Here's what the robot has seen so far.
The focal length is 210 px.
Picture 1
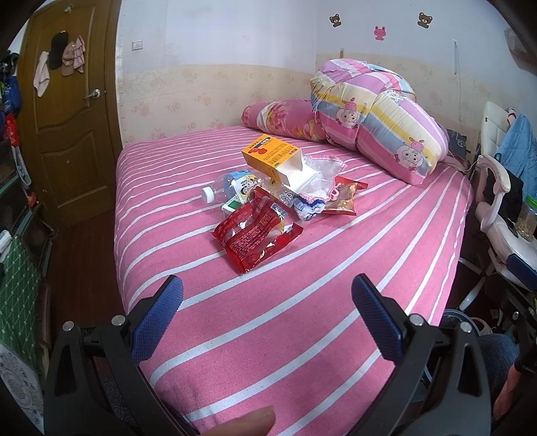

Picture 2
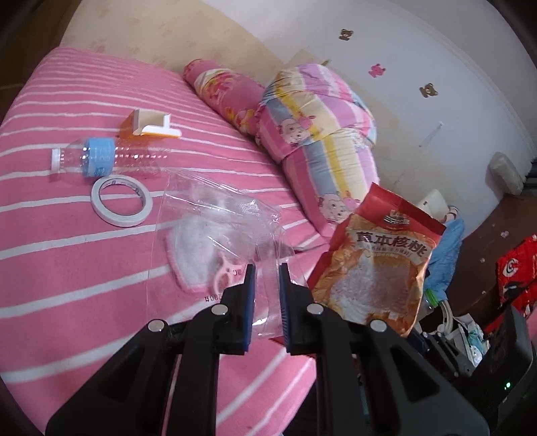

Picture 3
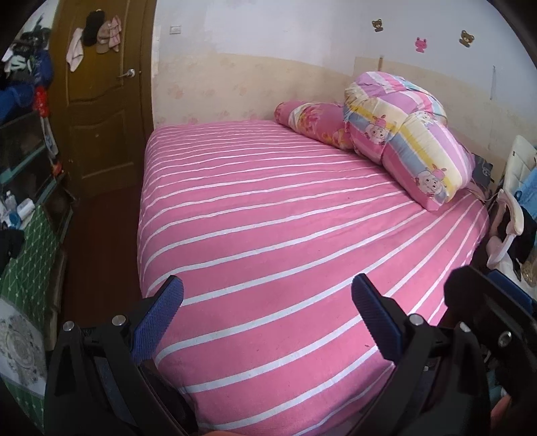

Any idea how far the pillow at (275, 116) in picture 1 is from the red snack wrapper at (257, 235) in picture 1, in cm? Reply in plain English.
About 91.7 cm apart.
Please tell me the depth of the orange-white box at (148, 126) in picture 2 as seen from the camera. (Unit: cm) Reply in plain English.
Somewhere near 23.4 cm.
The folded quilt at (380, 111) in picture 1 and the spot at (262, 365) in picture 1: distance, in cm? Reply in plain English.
Approximately 79.0 cm.
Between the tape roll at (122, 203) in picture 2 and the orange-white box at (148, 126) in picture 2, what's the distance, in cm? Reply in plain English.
approx 11.7 cm
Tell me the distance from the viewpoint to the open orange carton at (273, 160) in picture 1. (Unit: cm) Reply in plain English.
36.7 cm or so.
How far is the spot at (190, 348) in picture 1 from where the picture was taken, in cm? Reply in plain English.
Around 17.7 cm.
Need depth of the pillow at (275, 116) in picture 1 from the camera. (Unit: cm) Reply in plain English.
Around 100.4 cm.
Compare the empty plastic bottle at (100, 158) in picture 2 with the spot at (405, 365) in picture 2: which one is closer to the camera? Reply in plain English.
That's the spot at (405, 365) in picture 2.
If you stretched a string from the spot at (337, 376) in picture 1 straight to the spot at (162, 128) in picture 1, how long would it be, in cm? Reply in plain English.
My estimate is 170.1 cm.
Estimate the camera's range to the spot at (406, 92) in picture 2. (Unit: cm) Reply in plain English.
I'd estimate 124.4 cm.
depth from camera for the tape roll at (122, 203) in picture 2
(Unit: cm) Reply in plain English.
Roughly 24.9 cm from the viewpoint.
